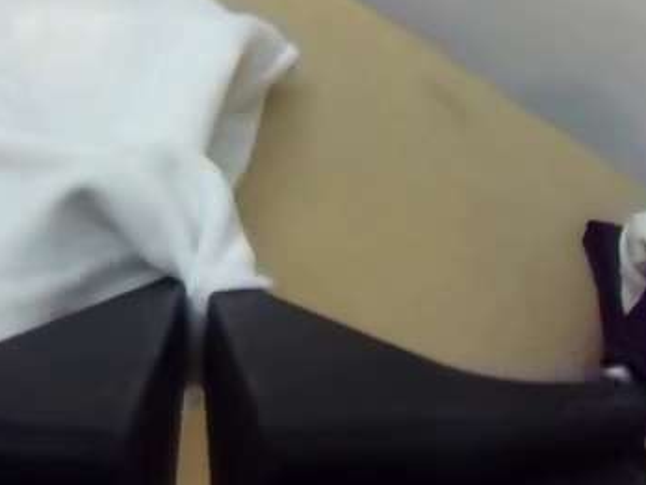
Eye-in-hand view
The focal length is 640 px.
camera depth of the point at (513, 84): 54.0 centimeters
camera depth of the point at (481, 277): 29.9 centimeters
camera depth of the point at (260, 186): 25.2 centimeters
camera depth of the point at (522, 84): 53.9 centimeters
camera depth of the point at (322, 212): 26.3 centimeters
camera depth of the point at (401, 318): 25.9 centimeters
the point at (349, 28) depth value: 34.4 centimeters
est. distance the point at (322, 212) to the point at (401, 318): 5.5 centimeters
